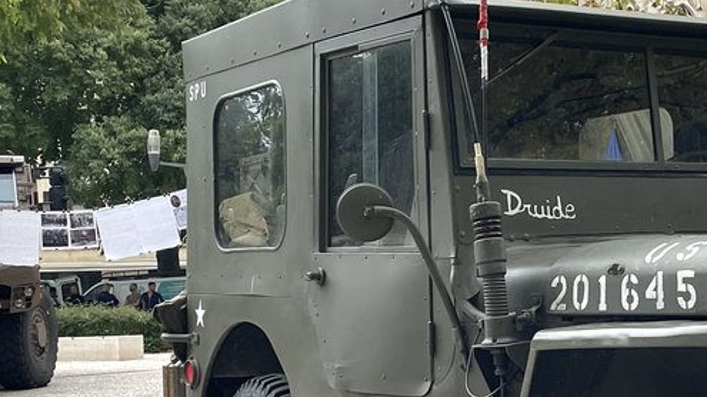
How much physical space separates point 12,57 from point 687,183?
24.9 meters

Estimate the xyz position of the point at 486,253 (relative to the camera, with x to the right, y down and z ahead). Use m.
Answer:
(0.36, 0.15, 4.12)

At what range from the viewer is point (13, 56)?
2829 centimetres

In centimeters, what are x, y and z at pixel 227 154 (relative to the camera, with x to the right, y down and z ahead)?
(-48, -17, 605)

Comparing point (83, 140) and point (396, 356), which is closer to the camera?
point (396, 356)

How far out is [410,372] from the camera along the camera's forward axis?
4758 millimetres

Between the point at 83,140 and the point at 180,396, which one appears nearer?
the point at 180,396

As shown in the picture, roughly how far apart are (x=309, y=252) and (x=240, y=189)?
68 centimetres

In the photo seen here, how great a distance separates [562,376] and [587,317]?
0.78ft

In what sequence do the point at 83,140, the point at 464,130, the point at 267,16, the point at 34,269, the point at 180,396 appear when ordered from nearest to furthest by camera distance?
1. the point at 464,130
2. the point at 267,16
3. the point at 180,396
4. the point at 34,269
5. the point at 83,140

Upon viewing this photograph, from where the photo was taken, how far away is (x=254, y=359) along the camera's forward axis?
6.18 m

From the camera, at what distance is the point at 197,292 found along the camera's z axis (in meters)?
6.32

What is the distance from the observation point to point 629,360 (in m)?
3.92

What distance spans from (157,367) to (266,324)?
14834mm

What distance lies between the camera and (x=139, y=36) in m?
28.0

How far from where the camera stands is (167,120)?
28701 millimetres

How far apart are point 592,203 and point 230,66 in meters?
1.82

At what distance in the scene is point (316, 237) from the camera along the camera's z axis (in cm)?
531

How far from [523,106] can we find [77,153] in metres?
24.1

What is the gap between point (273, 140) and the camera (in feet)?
18.6

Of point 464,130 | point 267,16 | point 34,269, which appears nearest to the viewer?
point 464,130

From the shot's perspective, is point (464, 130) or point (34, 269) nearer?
point (464, 130)

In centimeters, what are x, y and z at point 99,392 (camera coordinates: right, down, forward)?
(-260, 200, 1615)
